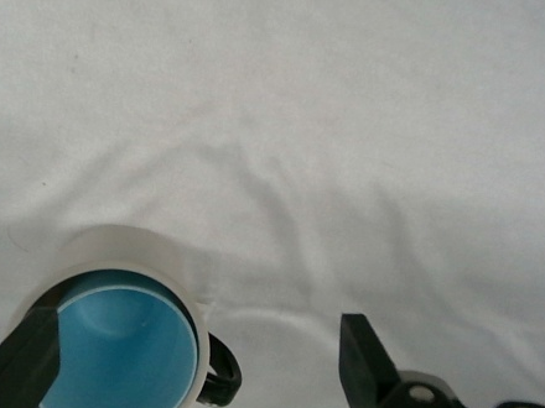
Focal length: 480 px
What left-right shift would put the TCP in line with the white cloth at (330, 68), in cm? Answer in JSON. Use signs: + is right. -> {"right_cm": 7.5}
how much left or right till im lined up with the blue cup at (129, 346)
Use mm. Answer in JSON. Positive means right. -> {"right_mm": -50}
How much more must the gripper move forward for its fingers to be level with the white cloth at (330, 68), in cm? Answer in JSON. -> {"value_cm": 15.8}
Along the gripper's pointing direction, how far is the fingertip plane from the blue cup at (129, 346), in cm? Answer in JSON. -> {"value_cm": 11.4}
